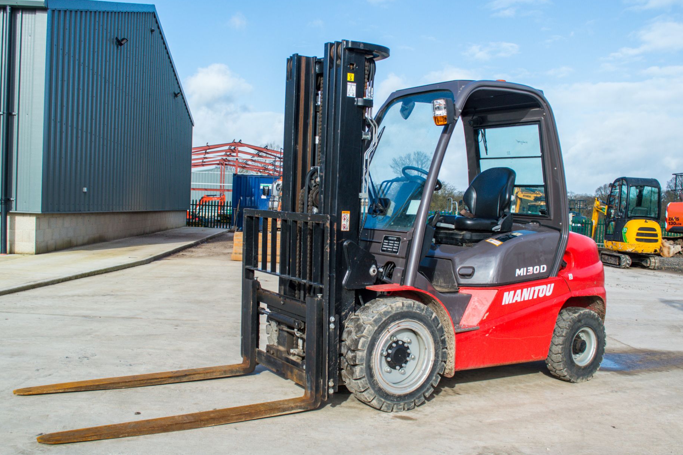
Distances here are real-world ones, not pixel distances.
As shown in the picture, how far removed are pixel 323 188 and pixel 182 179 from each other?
3041 cm

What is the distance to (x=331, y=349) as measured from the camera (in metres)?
4.47

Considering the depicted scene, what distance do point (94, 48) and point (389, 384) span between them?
53.4ft

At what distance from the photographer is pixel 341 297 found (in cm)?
460

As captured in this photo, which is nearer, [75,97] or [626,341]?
[626,341]

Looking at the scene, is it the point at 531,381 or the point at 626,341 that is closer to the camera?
the point at 531,381

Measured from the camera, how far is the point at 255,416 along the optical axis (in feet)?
13.9

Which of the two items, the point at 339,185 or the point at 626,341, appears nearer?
the point at 339,185

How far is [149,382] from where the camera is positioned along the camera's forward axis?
493cm

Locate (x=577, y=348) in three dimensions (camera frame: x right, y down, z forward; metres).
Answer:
(2.38, 1.22, 5.95)

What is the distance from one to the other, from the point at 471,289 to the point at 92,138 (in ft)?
49.7

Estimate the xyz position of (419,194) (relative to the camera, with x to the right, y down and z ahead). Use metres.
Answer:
(0.65, -0.28, 4.88)

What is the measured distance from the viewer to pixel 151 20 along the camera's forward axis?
2444 cm

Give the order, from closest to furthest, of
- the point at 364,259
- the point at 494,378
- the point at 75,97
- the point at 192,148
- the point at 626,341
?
1. the point at 364,259
2. the point at 494,378
3. the point at 626,341
4. the point at 75,97
5. the point at 192,148

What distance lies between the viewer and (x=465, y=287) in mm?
5199

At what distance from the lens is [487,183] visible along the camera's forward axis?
18.5 ft

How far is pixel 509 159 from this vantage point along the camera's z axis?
6305mm

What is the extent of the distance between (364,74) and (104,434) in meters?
3.27

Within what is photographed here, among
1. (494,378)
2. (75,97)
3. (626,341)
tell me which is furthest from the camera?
(75,97)

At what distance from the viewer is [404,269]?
4.72 metres

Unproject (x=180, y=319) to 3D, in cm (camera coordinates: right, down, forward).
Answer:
(-225, 129, 815)

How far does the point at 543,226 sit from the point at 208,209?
33.6 meters

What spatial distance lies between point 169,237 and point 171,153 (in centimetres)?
778
